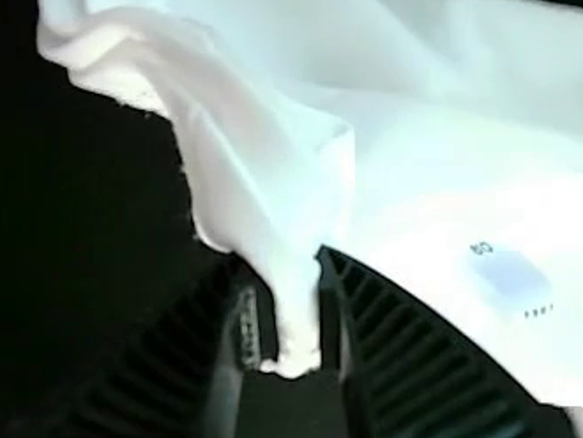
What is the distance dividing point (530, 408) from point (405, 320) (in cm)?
2.3

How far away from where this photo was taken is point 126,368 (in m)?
0.10

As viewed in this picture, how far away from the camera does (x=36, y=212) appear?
247mm

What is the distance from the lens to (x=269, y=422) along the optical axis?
9.55 inches

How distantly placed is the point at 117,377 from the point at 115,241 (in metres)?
0.15

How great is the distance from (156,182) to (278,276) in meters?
0.12

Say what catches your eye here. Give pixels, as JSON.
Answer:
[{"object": "white shirt", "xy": [562, 151]}]

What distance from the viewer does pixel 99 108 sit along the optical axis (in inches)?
9.50

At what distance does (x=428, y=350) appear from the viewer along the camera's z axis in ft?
0.34

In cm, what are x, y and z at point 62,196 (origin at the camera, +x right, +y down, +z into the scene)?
(-6.7, -0.7, 24.6)

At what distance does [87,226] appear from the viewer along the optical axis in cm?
24.6

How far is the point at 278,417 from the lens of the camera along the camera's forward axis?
24.2 cm

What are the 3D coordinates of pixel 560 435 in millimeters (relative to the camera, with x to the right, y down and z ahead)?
(30, 25, 90)

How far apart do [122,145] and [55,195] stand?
0.082 feet

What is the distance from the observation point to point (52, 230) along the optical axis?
247mm
